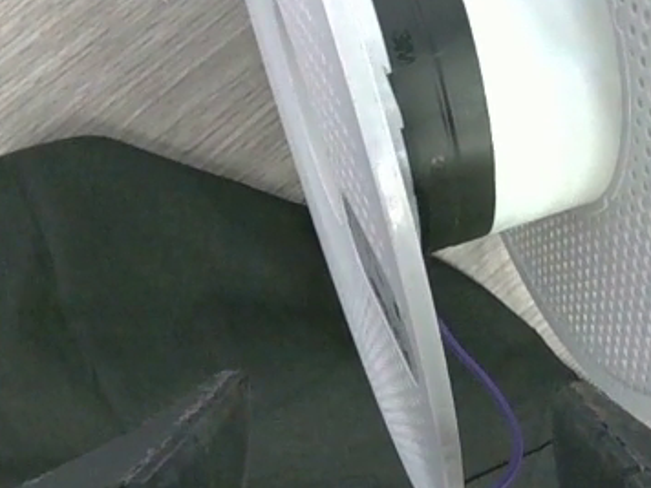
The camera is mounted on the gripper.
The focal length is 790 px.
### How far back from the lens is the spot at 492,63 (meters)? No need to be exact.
~0.16 meters

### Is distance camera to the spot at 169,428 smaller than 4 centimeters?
No

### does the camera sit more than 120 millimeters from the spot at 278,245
Yes

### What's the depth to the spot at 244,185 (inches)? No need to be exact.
~11 inches

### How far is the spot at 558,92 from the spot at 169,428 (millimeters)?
~101 millimeters

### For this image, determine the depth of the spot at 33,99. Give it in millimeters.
~287 millimeters

